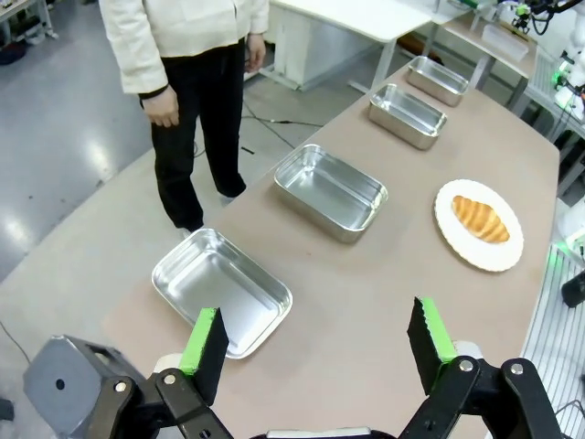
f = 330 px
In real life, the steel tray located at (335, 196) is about 18.7 centimetres long.
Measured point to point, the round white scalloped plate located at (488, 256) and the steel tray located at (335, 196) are 32.6 centimetres apart.
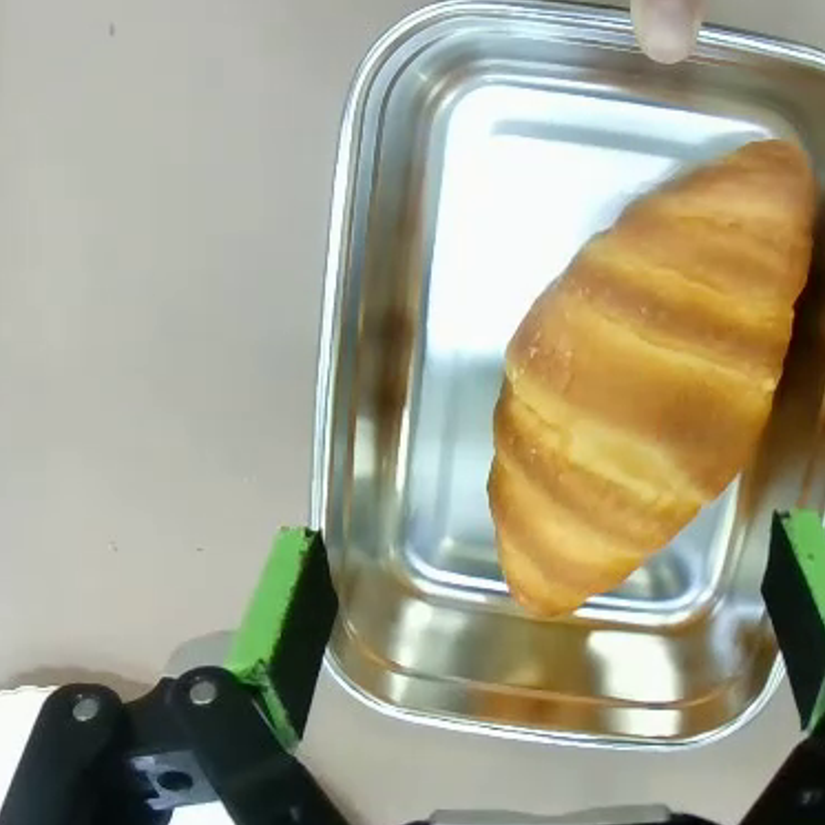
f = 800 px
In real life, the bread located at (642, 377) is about 11.7 centimetres long.
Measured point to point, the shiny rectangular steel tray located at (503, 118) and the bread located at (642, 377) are 8.3 centimetres apart.
